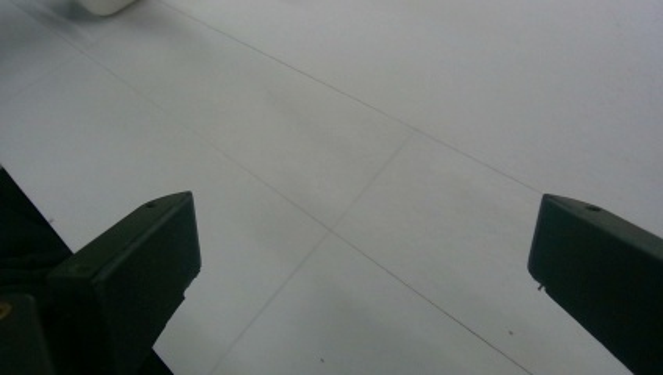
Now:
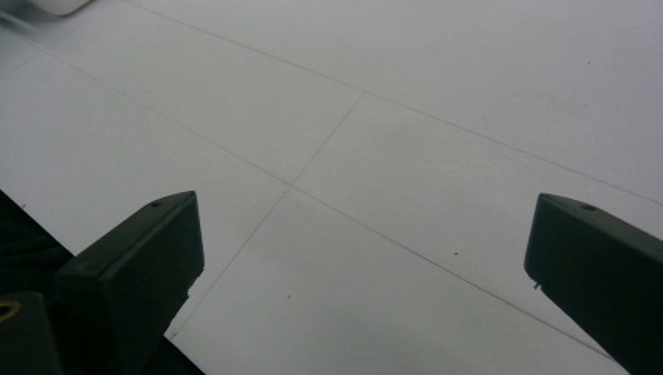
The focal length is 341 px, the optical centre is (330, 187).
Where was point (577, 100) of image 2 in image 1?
[658, 163]
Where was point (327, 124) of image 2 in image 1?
[372, 162]
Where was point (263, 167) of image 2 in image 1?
[300, 205]
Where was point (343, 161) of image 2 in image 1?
[387, 208]
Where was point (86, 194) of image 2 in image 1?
[114, 215]
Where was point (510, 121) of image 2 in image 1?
[577, 180]
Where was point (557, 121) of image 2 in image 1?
[633, 185]
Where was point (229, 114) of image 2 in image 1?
[267, 141]
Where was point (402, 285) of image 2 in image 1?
[448, 362]
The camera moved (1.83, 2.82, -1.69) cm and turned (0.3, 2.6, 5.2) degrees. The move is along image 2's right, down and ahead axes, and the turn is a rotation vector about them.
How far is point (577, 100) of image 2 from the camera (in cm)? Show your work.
Same point in image 1: (658, 163)
Lens distortion: small
Without the rotation = (658, 163) rotated by (-0.3, -2.6, -5.2) degrees = (626, 138)
Disparity in x = 626 − 577 = 49 px
Pixels from centre = 626 − 330 = 296 px
Depth = (focal length × move right − pixels from centre × move ahead) / disparity = (341 × 1.83 − 296 × (-1.69)) / 49 = (624.03 − (-500.24)) / 49 = 1124.27 / 49 = 22.9 cm
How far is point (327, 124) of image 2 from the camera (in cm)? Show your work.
Same point in image 1: (372, 162)
Lens distortion: small
Without the rotation = (372, 162) rotated by (-0.3, -2.6, -5.2) degrees = (354, 161)
Disparity in y = 161 − 124 = 37 px
Pixels from centre = 161 − 187 = -26 px
Depth = (focal length × move down − pixels from centre × move ahead) / disparity = (341 × 2.82 − (-26) × (-1.69)) / 37 = (961.62 − 43.94) / 37 = 917.68 / 37 = 24.8 cm
